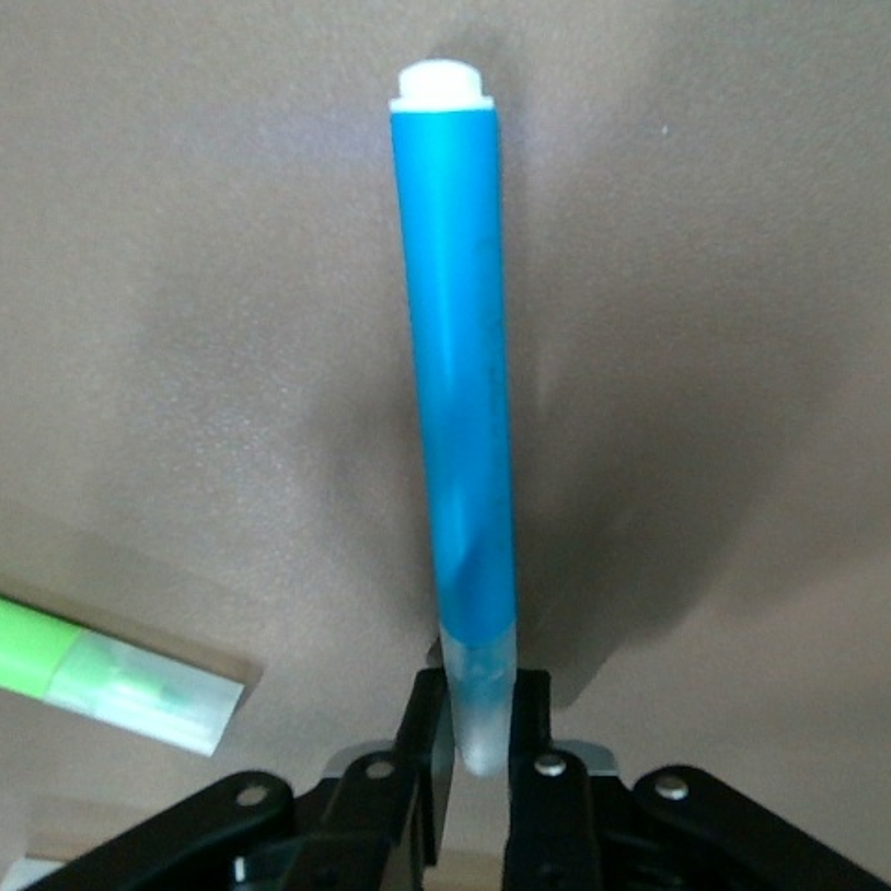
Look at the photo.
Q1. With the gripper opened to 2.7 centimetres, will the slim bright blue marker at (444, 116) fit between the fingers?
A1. Yes.

